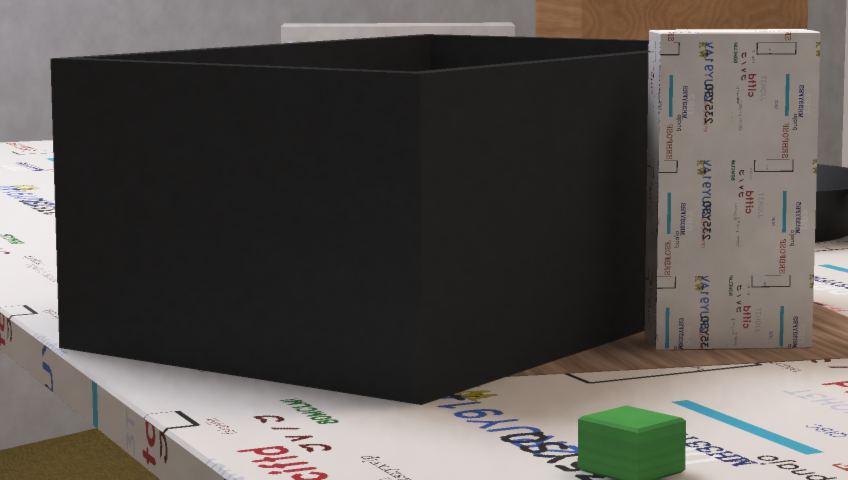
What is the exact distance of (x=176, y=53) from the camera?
1.20m

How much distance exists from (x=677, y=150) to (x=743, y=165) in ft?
0.13

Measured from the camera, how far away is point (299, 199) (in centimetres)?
103.7

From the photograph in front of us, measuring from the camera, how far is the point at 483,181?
103.9cm

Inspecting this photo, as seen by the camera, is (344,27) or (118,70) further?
(344,27)

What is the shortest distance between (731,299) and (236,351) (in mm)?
290

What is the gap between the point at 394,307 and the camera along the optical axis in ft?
3.31

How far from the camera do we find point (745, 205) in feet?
3.71

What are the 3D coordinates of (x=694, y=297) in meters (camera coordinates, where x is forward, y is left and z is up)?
(1.138, -0.157, -0.033)

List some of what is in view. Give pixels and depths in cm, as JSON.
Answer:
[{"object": "box", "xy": [731, 188], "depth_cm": 113.0}]

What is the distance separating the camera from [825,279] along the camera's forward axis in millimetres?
1389

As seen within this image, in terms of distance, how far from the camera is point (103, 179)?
1.12m

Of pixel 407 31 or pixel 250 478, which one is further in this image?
pixel 407 31

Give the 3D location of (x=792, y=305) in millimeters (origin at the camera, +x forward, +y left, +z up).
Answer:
(1143, -215, -38)

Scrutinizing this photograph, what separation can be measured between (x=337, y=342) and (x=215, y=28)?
10.636 ft

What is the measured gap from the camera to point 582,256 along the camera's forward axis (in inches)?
44.55

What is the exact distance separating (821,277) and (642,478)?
0.58 meters

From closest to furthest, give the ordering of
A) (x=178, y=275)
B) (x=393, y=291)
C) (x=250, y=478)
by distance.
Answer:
(x=250, y=478) → (x=393, y=291) → (x=178, y=275)
